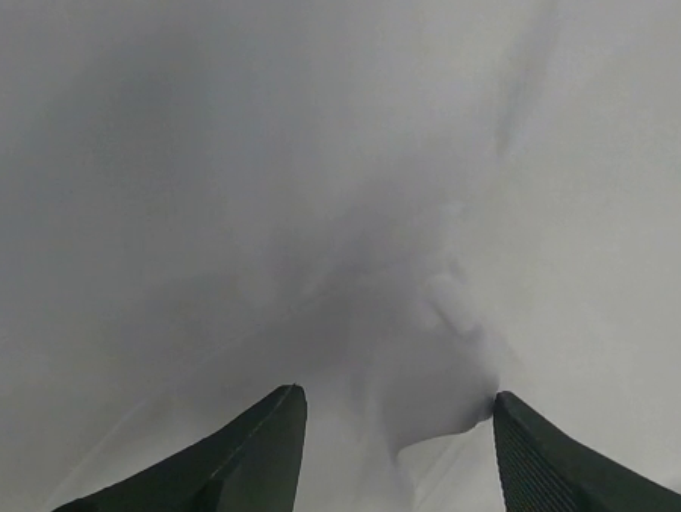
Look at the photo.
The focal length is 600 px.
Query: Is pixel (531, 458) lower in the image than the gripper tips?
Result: Yes.
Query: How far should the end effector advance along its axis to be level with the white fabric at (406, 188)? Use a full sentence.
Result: Ignoring sideways offset, the white fabric at (406, 188) is ahead of the fingertips along the approach axis by 36 mm.
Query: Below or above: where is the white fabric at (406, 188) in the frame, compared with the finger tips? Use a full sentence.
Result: In the frame, the white fabric at (406, 188) is above the finger tips.
